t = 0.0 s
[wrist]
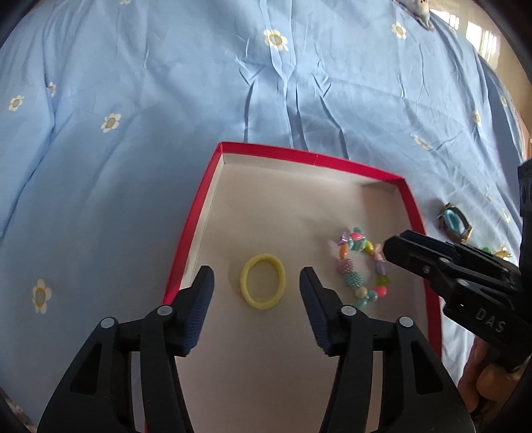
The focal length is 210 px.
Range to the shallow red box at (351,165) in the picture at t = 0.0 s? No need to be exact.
It's roughly 19 cm from the lens.
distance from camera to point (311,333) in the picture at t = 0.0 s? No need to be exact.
Looks like 13 cm.
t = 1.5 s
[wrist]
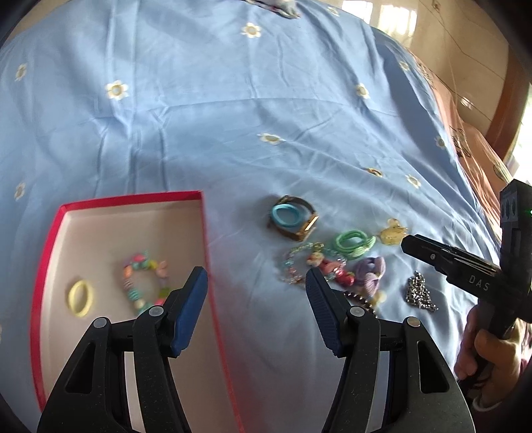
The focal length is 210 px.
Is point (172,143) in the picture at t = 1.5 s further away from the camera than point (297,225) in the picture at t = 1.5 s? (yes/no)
yes
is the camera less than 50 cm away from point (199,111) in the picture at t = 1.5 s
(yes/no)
yes
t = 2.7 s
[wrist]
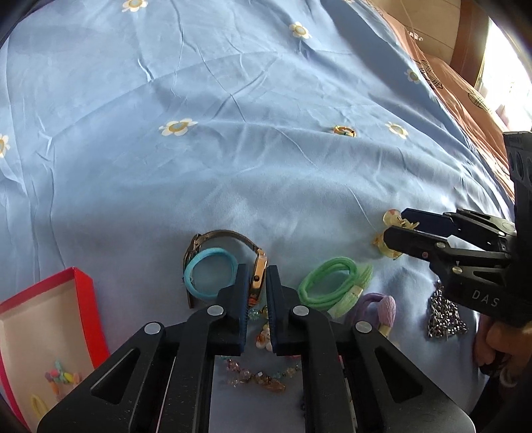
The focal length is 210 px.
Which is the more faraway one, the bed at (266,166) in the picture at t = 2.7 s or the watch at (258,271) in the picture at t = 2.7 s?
My answer is the bed.
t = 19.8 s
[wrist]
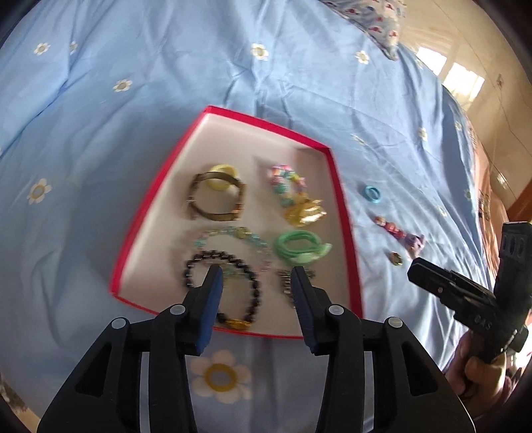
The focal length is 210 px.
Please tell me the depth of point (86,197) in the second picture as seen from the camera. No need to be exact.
About 26 cm.
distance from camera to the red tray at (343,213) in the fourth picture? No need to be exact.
Roughly 24 cm.
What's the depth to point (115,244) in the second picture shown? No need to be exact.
That's 20 cm.
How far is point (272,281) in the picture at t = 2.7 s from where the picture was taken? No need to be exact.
10 cm.
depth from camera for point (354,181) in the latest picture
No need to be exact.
It's about 33 cm away.
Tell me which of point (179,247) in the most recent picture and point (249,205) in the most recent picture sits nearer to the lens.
Point (179,247) in the most recent picture, it seems.
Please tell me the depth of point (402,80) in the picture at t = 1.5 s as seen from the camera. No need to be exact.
I'd estimate 43 cm.
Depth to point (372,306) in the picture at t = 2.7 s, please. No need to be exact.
Close to 12 cm.
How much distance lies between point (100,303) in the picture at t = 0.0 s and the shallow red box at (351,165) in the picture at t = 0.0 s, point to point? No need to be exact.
It's about 28 cm.
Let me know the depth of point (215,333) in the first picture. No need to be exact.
It's about 12 cm away.
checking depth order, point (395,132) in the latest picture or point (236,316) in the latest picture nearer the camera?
Pretty sure it's point (236,316) in the latest picture.
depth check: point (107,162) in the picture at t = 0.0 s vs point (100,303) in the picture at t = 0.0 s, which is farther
Farther: point (107,162) in the picture at t = 0.0 s
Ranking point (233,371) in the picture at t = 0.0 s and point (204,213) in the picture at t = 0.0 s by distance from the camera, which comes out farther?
I think point (204,213) in the picture at t = 0.0 s.
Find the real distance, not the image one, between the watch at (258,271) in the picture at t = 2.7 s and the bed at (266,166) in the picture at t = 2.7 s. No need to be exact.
About 10 cm apart.
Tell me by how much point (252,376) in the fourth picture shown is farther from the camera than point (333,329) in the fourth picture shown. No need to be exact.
I'd say 6 cm.
